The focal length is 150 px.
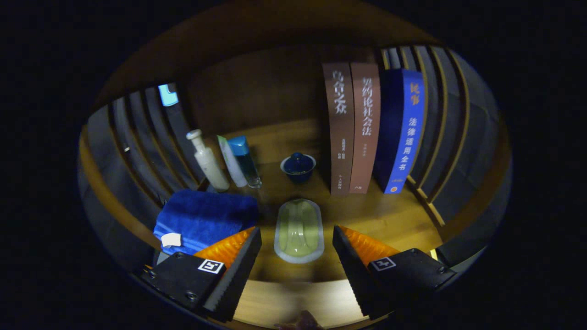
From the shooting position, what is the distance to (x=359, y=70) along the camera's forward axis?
5.29 inches

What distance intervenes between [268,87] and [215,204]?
30.3 cm

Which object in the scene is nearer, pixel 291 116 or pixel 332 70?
pixel 332 70

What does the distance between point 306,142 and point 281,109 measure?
0.116 metres

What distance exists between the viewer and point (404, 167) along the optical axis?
21.4 centimetres

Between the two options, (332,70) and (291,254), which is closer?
(332,70)

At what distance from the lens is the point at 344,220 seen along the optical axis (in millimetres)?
237

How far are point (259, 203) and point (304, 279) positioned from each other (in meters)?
0.195

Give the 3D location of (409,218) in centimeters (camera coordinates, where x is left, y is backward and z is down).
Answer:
(-20.4, -20.1, 9.9)

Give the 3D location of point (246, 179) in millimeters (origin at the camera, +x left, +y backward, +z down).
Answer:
(116, -332, 22)

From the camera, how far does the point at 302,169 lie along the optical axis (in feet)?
1.002

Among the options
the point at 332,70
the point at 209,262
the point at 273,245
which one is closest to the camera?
the point at 209,262

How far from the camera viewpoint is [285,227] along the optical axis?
0.210 metres

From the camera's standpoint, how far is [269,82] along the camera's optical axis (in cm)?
28.2

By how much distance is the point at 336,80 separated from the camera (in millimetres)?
147

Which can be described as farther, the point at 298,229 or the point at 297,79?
the point at 297,79

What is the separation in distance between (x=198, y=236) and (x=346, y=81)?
318mm

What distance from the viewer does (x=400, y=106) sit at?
15.6 centimetres

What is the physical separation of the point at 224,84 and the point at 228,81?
0.016 m

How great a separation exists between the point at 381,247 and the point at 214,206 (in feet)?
0.797

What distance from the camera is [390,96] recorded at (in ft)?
0.558

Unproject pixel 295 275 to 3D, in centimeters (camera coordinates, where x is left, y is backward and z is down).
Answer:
(0.2, -16.4, 17.0)

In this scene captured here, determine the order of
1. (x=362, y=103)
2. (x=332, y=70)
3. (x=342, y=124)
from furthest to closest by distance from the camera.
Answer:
(x=342, y=124) → (x=362, y=103) → (x=332, y=70)
